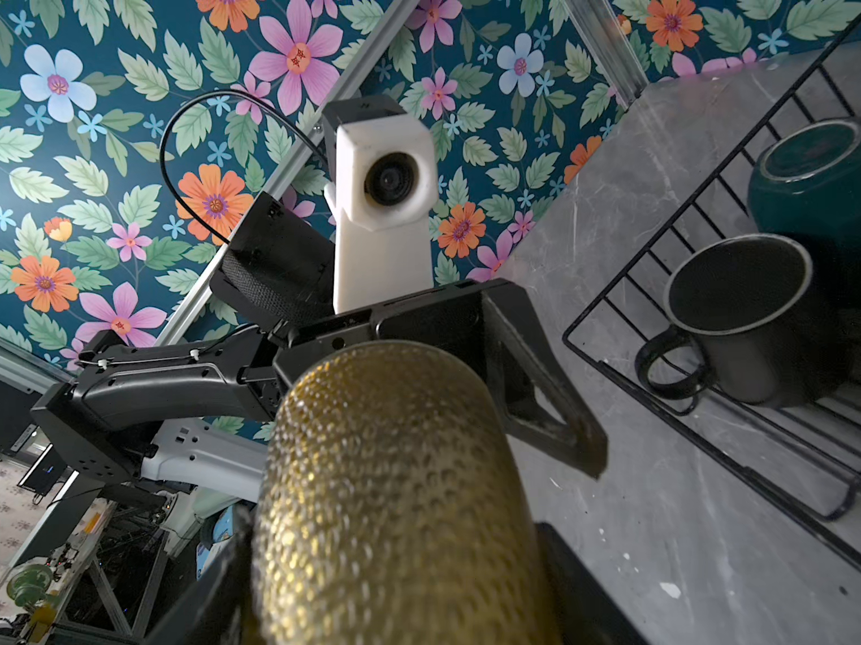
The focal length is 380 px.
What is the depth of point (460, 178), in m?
0.712
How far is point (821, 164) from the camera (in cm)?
23.8
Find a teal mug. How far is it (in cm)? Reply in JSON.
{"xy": [827, 191], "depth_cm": 23.5}
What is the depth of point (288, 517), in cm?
7.1
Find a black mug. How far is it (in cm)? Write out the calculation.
Position in the image: (748, 312)
Edge pixels: (739, 401), (752, 234)
Apparent size = sqrt((752 - 739)^2 + (401 - 234)^2) = 168 px
Actual size ≈ 11.8 cm
Depth = focal length * actual size / apparent size = 380 * 11.8 / 168 = 26.7 cm
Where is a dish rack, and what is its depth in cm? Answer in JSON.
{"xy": [835, 422], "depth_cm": 27.4}
